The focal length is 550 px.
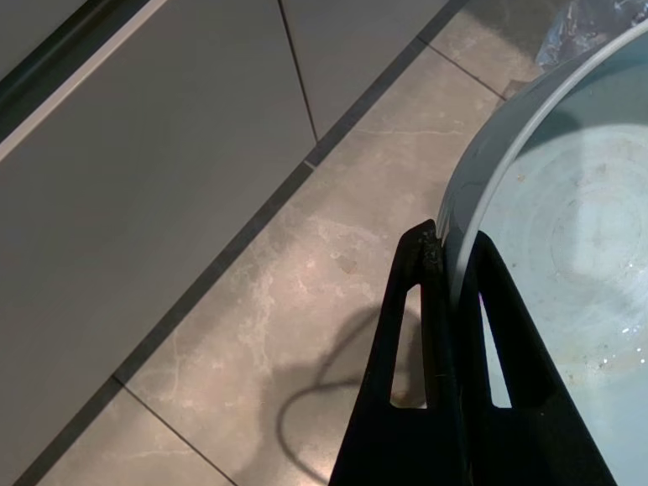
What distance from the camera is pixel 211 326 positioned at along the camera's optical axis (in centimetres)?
70.1

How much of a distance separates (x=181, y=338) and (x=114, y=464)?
16.2 cm

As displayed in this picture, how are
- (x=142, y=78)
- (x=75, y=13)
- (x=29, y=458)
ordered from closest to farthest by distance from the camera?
(x=75, y=13)
(x=142, y=78)
(x=29, y=458)

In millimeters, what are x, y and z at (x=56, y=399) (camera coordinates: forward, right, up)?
(518, -239, -142)

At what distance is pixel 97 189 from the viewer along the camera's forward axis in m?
0.384

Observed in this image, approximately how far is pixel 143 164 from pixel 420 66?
482 mm

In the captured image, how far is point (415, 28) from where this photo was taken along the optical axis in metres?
0.640

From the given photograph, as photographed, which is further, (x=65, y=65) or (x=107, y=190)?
(x=107, y=190)

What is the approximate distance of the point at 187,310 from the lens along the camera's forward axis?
2.328 ft

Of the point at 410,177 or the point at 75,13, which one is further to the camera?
the point at 410,177

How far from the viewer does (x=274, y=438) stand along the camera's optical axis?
0.652 metres

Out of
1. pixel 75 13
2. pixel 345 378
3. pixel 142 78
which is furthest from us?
pixel 345 378

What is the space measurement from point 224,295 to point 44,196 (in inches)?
14.83

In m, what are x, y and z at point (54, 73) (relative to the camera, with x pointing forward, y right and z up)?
(0.307, -0.139, 0.088)

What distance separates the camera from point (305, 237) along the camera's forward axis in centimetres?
71.6

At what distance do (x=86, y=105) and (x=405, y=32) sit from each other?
40.7cm

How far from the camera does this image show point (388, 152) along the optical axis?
733 mm

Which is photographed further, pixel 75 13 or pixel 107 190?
pixel 107 190

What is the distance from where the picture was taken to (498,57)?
75.6 centimetres

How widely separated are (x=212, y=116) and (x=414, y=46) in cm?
43.9

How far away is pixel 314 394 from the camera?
0.661m

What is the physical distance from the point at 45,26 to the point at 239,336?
46.8cm

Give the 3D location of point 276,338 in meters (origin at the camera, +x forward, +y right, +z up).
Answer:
(0.687, -0.059, -0.119)
